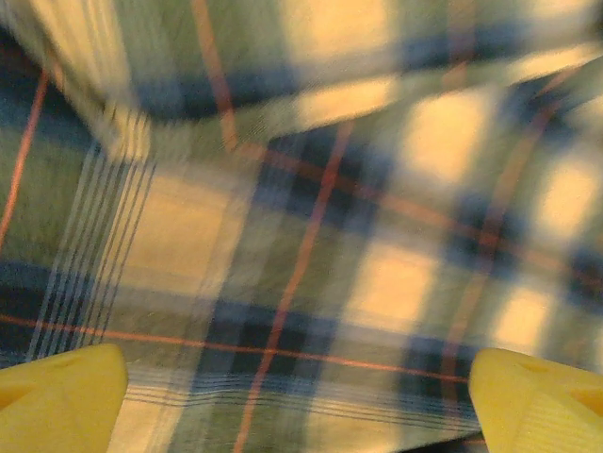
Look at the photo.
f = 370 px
Tell me if point (164, 109) is farther away than point (513, 37). Yes or no? Answer: No.
How much is the distance from the plaid shirt near (301, 237) to point (406, 408)? Answer: Best guess: 152 millimetres.
Need the closer of the plaid shirt near (301, 237) and point (171, 168) to the camera. Answer: The nearer one is point (171, 168).
